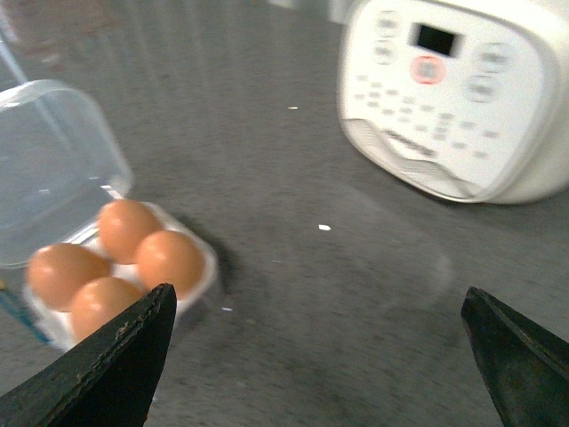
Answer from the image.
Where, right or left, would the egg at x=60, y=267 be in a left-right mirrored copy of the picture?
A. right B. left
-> A
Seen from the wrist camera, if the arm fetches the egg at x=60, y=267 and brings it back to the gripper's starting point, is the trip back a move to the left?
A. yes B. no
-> B
